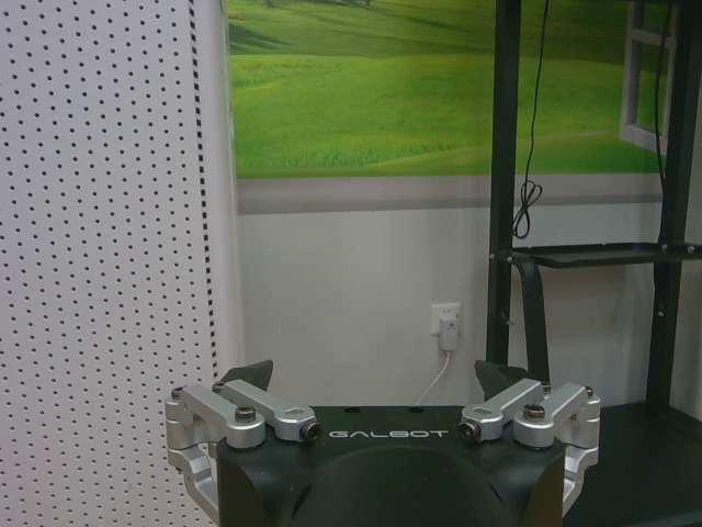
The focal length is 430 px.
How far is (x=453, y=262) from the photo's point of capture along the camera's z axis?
115.7 cm

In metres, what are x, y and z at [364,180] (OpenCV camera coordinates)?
(0.028, -0.224, 1.081)

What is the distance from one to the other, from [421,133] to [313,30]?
354 mm

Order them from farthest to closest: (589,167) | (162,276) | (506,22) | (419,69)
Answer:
(589,167) > (419,69) > (506,22) > (162,276)

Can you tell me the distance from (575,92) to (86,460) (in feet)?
4.347

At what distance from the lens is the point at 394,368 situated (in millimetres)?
1170

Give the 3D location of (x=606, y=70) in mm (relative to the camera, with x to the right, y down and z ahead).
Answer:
(683, -540, 1157)

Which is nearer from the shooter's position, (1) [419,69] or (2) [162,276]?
(2) [162,276]

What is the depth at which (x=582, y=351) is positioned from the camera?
127.6 cm

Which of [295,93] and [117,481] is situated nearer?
[117,481]

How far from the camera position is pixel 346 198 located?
1080 mm

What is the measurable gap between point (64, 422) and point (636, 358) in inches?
57.56

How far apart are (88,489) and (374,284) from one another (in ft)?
2.430

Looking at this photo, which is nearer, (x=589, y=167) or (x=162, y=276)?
(x=162, y=276)

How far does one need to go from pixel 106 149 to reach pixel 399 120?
74.4 centimetres

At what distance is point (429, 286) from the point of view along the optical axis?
1.154 metres

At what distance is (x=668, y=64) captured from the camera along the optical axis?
1.188 metres

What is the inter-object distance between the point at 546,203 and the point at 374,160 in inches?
19.60

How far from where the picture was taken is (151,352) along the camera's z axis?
0.536 metres

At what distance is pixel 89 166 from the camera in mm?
493

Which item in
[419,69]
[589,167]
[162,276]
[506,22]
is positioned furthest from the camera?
[589,167]

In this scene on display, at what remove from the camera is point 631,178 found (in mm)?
1220

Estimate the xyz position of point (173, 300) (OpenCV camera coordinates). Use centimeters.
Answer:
(-22.2, 3.7, 53.3)
